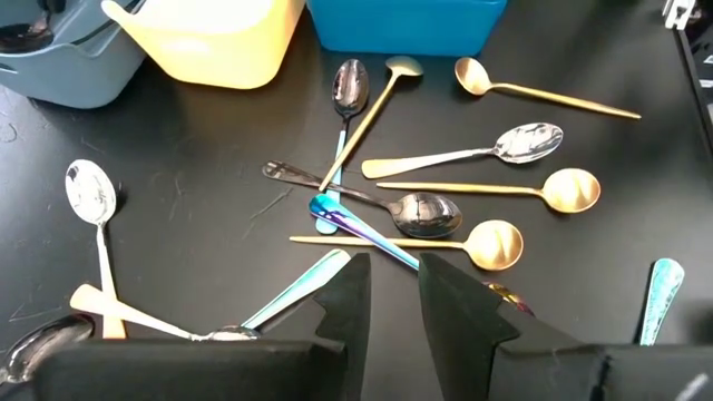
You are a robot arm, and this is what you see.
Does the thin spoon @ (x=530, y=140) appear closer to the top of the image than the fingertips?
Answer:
yes
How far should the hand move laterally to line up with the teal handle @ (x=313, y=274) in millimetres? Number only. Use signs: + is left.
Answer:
46
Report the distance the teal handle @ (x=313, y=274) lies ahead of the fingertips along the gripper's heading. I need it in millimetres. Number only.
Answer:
144
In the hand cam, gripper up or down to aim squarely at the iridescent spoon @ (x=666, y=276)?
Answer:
down
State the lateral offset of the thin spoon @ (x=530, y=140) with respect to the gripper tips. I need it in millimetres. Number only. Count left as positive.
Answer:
-133
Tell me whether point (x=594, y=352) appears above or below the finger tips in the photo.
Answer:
below
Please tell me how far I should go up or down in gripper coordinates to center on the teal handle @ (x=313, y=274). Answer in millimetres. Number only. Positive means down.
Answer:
89
